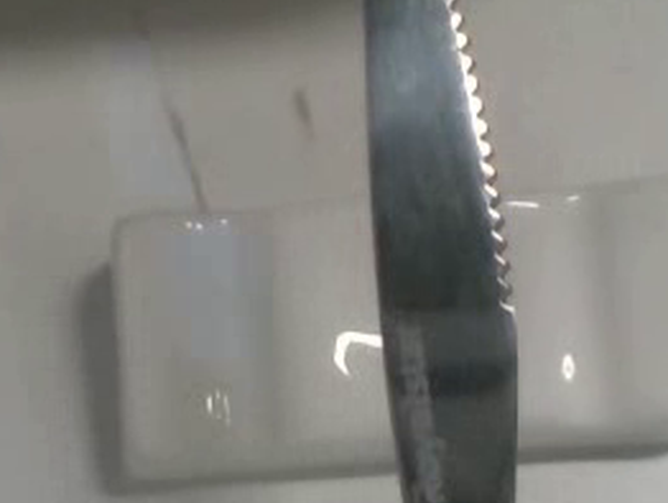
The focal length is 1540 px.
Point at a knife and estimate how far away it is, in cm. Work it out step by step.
Pixel: (437, 223)
Endpoints: (377, 285), (507, 272)
Size in the image = sqrt((507 - 377)^2 + (285 - 272)^2) = 131 px
Actual size ≈ 1.4 cm
Distance = focal length * actual size / size in the image = 1540 * 1.4 / 131 = 16.5 cm
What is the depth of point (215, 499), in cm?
27.4
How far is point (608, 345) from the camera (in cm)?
26.2
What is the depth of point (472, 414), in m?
0.166
